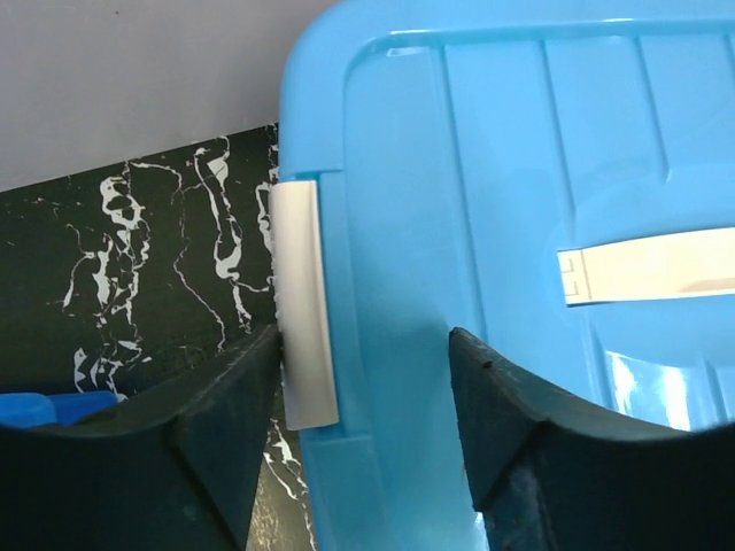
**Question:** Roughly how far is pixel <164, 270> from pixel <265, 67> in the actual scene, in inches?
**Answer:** It's about 6.2in.

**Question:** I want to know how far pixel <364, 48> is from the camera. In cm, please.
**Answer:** Close to 16.3cm.

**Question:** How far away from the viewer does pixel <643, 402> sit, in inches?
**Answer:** I'd say 6.2in.

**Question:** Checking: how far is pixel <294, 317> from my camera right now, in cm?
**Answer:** It's about 14.2cm away.

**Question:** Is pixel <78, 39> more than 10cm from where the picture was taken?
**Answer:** Yes

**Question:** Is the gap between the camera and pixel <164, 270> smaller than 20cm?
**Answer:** No

